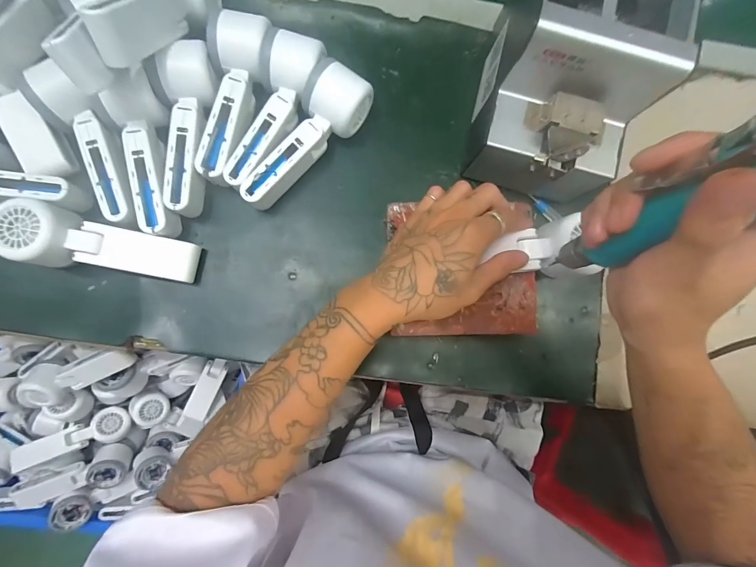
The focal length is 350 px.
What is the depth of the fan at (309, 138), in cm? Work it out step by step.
Endpoints: (358, 75), (261, 210)
Actual size: about 17.0 cm
Size in pixels = sqrt((358 - 261)^2 + (210 - 75)^2) = 166 px
Distance = focal length * actual size / size in pixels = 350 * 17.0 / 166 = 35.8 cm
